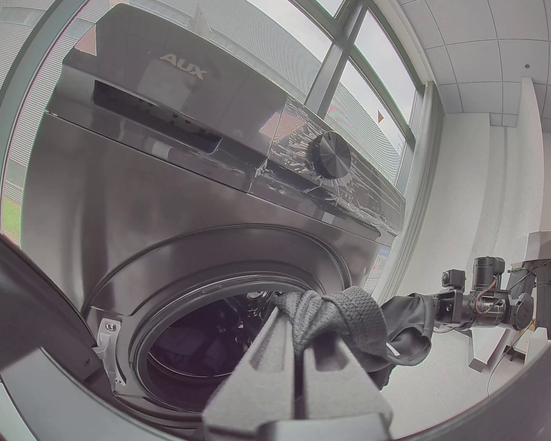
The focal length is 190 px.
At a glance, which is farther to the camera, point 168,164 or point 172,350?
point 172,350

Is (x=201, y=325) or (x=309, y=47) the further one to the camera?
(x=309, y=47)

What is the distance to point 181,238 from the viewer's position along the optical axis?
0.553ft

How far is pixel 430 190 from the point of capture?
1.828 metres

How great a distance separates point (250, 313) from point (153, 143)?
61.9cm

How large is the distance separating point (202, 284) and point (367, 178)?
0.273 metres

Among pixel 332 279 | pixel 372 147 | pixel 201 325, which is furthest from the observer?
pixel 372 147

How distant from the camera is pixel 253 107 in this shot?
0.157 meters

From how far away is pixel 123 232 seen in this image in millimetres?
139

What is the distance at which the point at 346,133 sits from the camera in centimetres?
119.6

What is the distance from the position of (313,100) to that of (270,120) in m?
0.993

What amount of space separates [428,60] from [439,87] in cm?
45.1

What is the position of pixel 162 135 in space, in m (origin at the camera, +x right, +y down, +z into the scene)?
(-0.094, -0.067, 0.131)

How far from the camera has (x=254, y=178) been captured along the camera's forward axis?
0.589 ft

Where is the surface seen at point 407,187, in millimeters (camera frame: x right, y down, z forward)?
(1356, -325, 1613)

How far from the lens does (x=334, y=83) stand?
891mm

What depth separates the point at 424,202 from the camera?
5.762 feet

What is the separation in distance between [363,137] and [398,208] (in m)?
1.232

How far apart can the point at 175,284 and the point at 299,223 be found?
0.155m

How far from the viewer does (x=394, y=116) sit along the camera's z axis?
4.689ft

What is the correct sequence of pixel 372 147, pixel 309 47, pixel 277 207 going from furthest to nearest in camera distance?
pixel 372 147 > pixel 309 47 > pixel 277 207

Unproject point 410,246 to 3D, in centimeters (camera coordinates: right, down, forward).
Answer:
(153.5, 33.4, 181.2)

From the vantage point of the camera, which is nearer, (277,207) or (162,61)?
(162,61)
